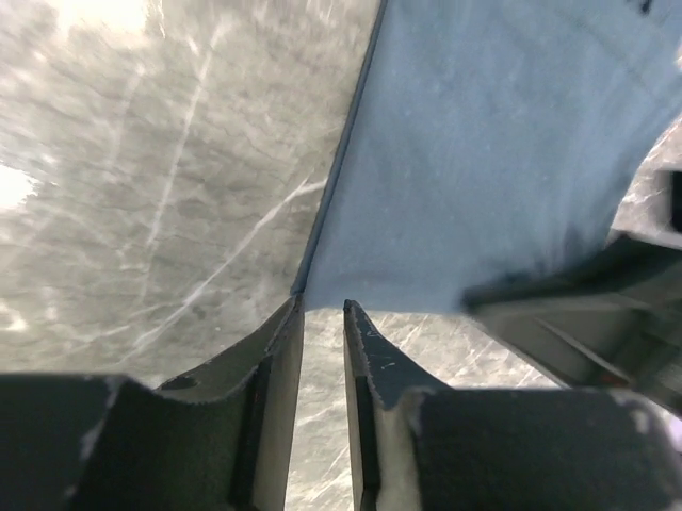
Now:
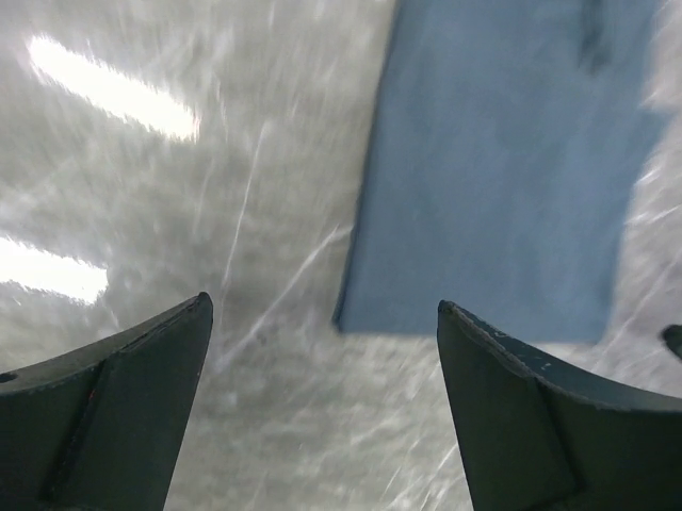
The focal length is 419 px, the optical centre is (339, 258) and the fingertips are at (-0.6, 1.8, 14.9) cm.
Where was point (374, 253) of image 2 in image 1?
[350, 216]
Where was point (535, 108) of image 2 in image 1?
[566, 55]
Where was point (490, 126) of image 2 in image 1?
[511, 73]
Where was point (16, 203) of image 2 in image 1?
out of view
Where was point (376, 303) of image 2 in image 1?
[345, 275]
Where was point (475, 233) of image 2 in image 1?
[471, 201]
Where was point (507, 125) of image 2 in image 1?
[530, 73]
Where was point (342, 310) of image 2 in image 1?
[306, 280]
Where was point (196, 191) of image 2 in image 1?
[112, 113]
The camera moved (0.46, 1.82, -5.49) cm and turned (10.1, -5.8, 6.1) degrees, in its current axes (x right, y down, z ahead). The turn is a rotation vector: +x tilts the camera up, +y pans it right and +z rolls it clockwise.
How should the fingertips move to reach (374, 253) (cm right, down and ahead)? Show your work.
Match in image 1: (350, 216)
Lens distortion: small
Corrected for the turn = (350, 216) rotated by (-10.1, 5.8, -6.1) degrees = (392, 287)
Disparity in y = 287 - 253 = 34 px
Pixels from centre = 287 - 258 = 29 px
Depth = (focal length · move down - pixels from centre · move ahead) / disparity = (419 · 1.82 - 29 · (-5.49)) / 34 = (762.58 - (-159.21)) / 34 = 921.79 / 34 = 27.1 cm
Right of the camera = (x - centre x) · depth / focal length = (374 - 339) · 27.1 / 419 = 2.3 cm
Down from the camera = (y - centre y) · depth / focal length = (253 - 258) · 27.1 / 419 = -0.3 cm
Offset = (right, down, depth) - fingertips = (2.3, -0.3, 27.1) - (-0.6, 1.8, 14.9) = (2.9, -2.1, 12.2) cm
Between the fingers? no
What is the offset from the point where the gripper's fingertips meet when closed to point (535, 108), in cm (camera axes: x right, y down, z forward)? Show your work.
Match in image 1: (566, 55)
Lens distortion: small
Corrected for the turn = (566, 55) rotated by (-10.1, 5.8, -6.1) degrees = (586, 107)
Disparity in x = 586 - 535 = 51 px
Pixels from centre = 586 - 339 = 247 px
Depth = (focal length · move right - pixels from centre · move ahead) / disparity = (419 · 0.46 - 247 · (-5.49)) / 51 = (192.74 - (-1356.03)) / 51 = 1548.77 / 51 = 30.4 cm
Right of the camera ≈ 14.4 cm
Down from the camera ≈ -11.0 cm
Offset = (right, down, depth) - fingertips = (14.4, -11.0, 30.4) - (-0.6, 1.8, 14.9) = (15.0, -12.8, 15.5) cm
Between the fingers? no
